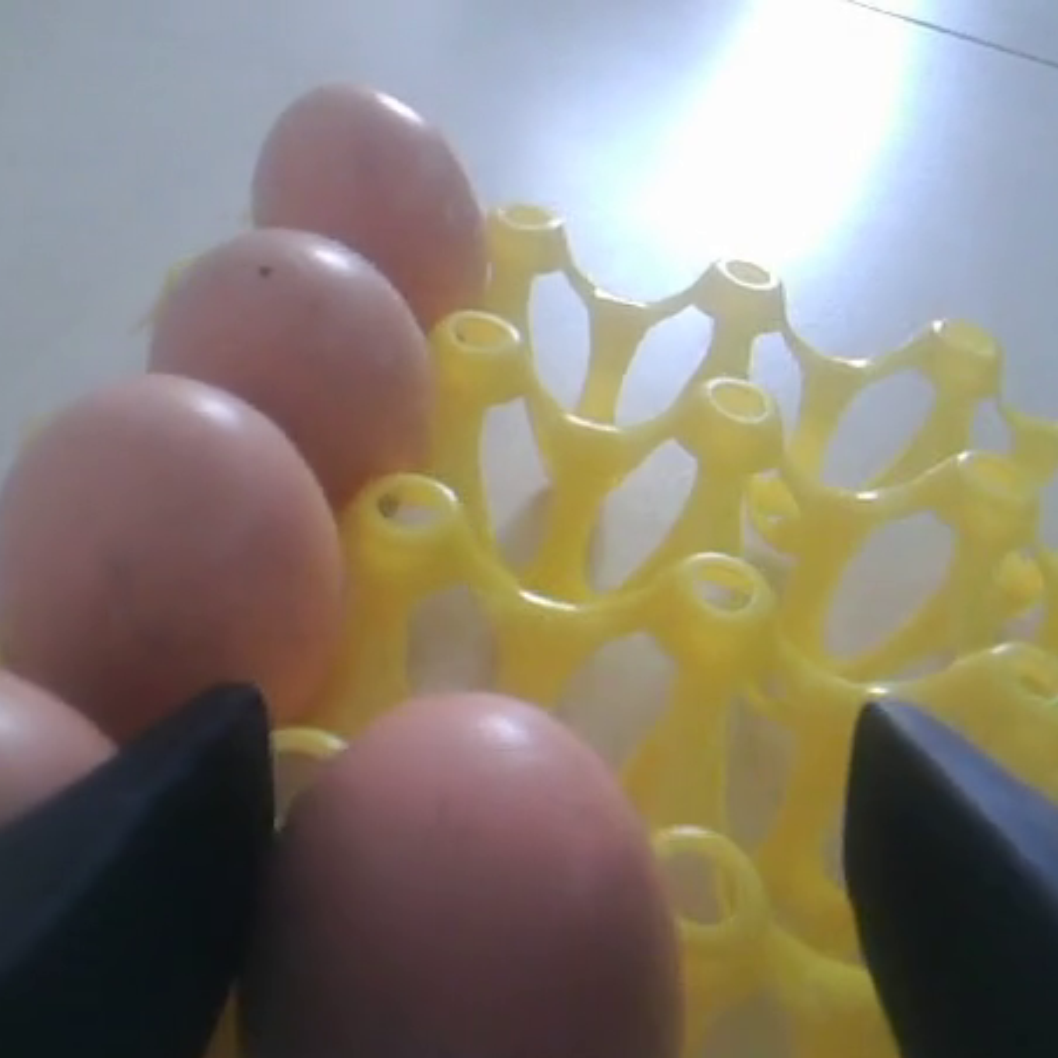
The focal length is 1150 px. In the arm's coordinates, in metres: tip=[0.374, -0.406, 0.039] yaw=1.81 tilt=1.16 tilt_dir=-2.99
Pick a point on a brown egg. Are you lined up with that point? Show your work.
Brown egg: at (457, 916)
Going straight down, the gripper lands at: (596, 816)
Offset right in the picture ≈ -0.015 m
Offset up in the picture ≈ -0.019 m
Picture right, in the arm's axes = (cos(yaw), sin(yaw)) = (cos(1.81), sin(1.81)) = (-0.237, 0.972)
Picture up, in the arm's axes = (-sin(yaw), cos(yaw)) = (-0.972, -0.237)
Move = offset right × picture right + offset up × picture up = -0.015 × (-0.237, 0.972) + (-0.019) × (-0.972, -0.237) = (0.022, -0.010) m
New position = tip + move = (0.374, -0.406) + (0.022, -0.010) = (0.396, -0.416) m
Length of the move = √(0.022² + (-0.010)²) = 0.024 m
Lined up (within 0.02 m)? 0.024 ≥ 0.02, so no
